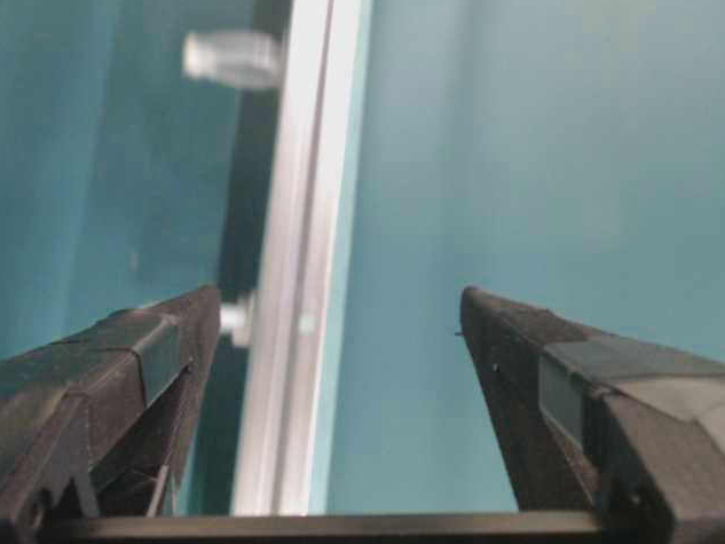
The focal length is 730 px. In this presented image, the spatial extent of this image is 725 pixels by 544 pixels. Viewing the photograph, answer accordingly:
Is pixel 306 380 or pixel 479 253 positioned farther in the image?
pixel 479 253

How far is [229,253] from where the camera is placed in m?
0.366

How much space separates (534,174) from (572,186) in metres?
0.022

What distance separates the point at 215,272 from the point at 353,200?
0.080m

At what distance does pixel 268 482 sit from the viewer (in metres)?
0.298

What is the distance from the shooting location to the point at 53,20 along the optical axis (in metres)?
0.380

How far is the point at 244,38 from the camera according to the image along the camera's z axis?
39.2 centimetres

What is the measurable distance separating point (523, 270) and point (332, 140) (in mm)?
123

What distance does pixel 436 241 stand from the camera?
38.1cm

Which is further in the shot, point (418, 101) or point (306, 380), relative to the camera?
point (418, 101)

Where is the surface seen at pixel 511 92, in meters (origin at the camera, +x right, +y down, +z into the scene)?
(0.083, -0.100, 0.406)

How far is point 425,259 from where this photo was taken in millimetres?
379

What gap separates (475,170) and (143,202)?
17.5 cm

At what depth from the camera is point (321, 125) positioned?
1.116ft

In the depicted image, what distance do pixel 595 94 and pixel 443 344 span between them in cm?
16.9

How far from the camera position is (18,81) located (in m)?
0.370

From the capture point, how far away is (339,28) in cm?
35.5

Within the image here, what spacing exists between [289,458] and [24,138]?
0.212 m

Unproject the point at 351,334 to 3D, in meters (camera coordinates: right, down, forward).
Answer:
(-0.006, 0.032, 0.365)

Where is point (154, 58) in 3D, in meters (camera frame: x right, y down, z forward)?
(-0.110, -0.113, 0.383)

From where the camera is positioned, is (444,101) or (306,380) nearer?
(306,380)
